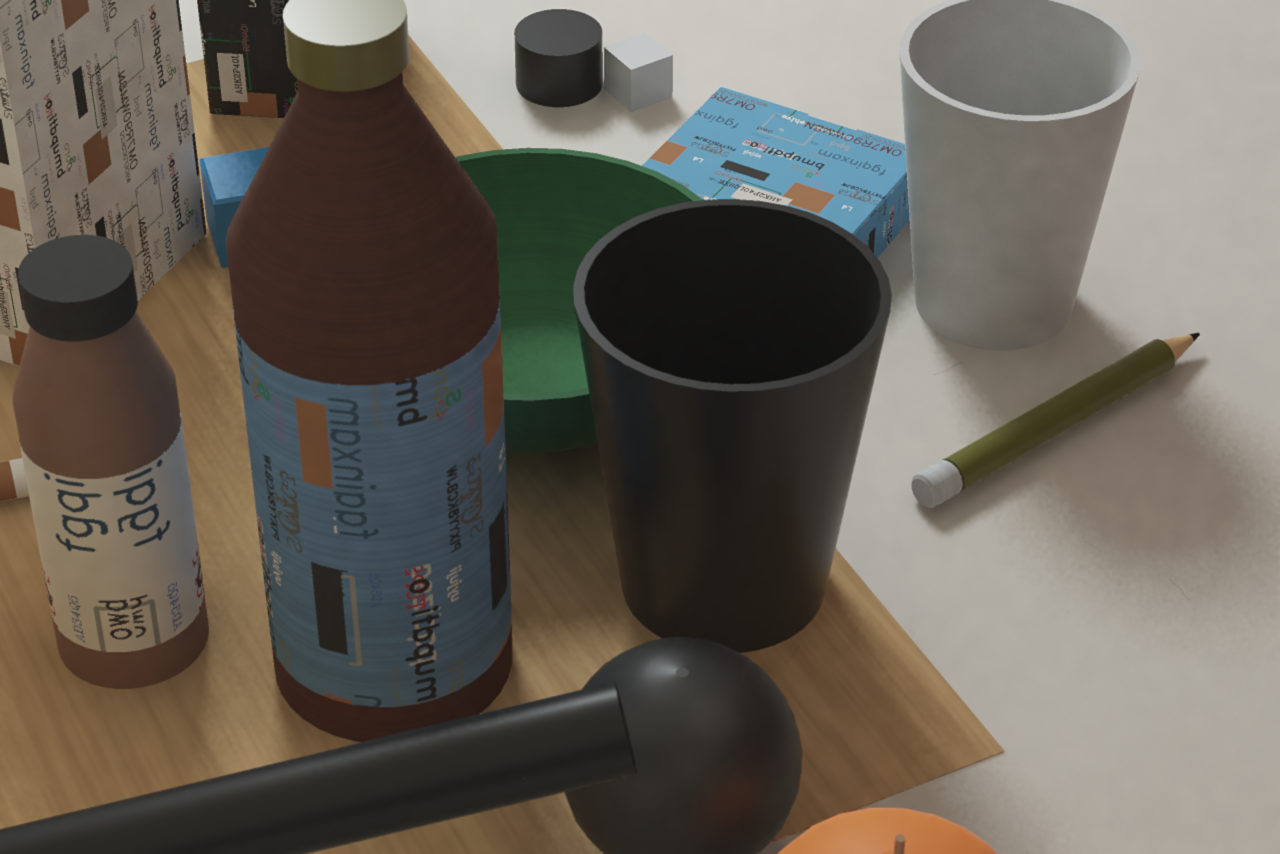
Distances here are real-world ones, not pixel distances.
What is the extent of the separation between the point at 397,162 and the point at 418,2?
42.5 centimetres

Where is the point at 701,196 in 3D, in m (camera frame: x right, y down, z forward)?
(0.021, -0.079, 0.954)

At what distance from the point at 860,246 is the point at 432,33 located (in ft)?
1.12

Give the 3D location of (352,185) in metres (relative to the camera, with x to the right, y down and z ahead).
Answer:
(-0.071, -0.059, 0.683)

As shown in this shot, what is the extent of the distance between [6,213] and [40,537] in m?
0.14

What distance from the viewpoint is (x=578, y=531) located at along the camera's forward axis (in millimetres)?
858

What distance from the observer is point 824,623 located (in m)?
0.83

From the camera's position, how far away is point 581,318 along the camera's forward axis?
0.76m

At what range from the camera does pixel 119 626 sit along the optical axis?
2.589 ft

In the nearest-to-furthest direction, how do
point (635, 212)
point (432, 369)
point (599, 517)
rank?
point (432, 369) → point (599, 517) → point (635, 212)

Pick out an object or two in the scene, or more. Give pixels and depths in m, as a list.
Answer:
- marker (1047,420): 0.884 m
- ball (694,754): 0.709 m

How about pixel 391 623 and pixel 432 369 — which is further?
pixel 391 623

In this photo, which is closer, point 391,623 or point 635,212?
point 391,623

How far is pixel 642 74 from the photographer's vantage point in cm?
103.1

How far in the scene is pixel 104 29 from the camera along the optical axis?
2.886ft

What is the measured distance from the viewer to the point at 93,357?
2.418 feet

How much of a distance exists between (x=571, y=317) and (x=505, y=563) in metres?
0.17

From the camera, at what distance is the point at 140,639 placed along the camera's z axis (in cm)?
79.4
